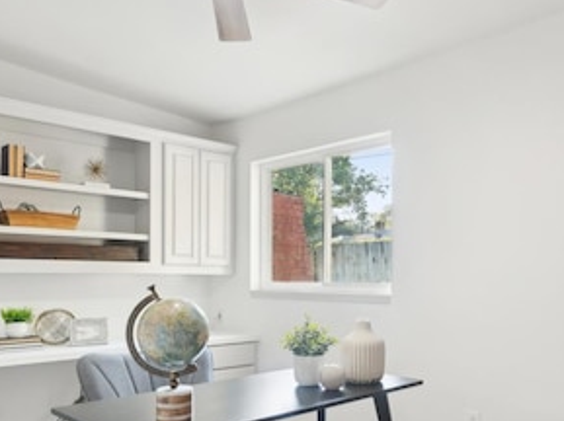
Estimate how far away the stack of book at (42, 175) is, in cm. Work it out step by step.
Opposite edges: (24, 172), (61, 176)
Actual span ~ 22.9 cm
Span in the image = sqrt((61 - 24)**2 + (176 - 172)**2) = 37 px
Focal length ~ 550 px
Depth = focal length * actual span / span in the image = 550 * 22.9 / 37 = 340.4 cm
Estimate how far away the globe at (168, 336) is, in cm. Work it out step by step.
Opposite edges: (126, 336), (210, 336)
Actual span ~ 26.2 cm
Span in the image = 210 - 126 = 84 px
Depth = focal length * actual span / span in the image = 550 * 26.2 / 84 = 171.5 cm
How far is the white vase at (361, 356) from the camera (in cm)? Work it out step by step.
Opposite edges: (361, 320), (361, 384)
Actual span ~ 27.2 cm
Span in the image = 384 - 320 = 64 px
Depth = focal length * actual span / span in the image = 550 * 27.2 / 64 = 233.8 cm
